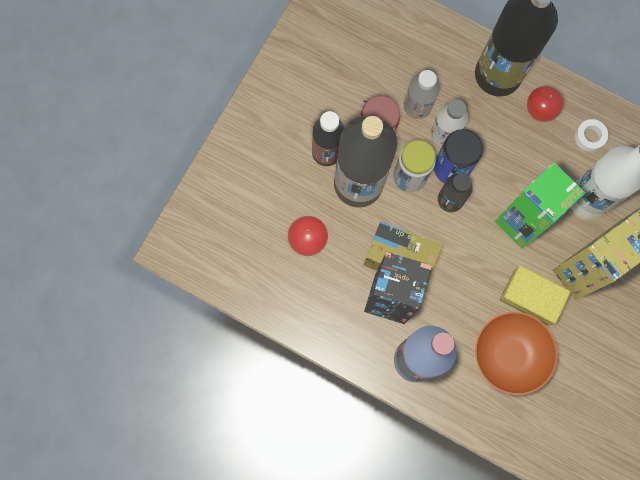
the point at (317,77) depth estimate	1.7 m
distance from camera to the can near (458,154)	1.5 m
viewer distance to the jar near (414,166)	1.5 m
